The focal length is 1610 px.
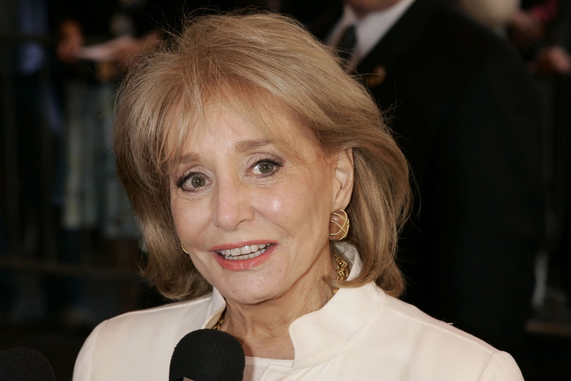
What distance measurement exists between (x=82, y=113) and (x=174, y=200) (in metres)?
6.29

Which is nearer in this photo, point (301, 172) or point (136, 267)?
point (301, 172)

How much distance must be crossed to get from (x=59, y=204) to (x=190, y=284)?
604 centimetres

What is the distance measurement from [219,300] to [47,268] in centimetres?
624

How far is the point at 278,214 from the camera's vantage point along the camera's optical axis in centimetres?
338

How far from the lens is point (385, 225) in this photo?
3.86 m

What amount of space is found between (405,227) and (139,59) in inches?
48.7

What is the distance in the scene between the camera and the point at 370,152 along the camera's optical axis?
3.76 metres

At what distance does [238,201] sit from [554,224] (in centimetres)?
560

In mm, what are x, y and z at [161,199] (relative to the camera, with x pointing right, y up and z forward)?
(-312, -23, 4059)

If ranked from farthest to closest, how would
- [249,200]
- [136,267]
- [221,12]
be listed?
[136,267]
[221,12]
[249,200]

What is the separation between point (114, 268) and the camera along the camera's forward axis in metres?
9.85

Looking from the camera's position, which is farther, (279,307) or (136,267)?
(136,267)

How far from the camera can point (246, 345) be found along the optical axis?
3768 mm

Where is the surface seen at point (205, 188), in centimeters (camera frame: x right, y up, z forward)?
(-17, 0, 350)

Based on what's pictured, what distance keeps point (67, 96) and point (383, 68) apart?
17.3ft

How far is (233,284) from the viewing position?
347 cm

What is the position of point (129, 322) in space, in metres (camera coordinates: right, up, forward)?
(-0.41, -0.34, 4.18)

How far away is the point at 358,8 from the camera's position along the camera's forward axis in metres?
5.19

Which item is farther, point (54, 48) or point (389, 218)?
point (54, 48)

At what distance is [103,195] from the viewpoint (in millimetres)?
9805

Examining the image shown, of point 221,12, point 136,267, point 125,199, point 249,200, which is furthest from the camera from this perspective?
point 136,267

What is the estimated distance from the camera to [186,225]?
140 inches
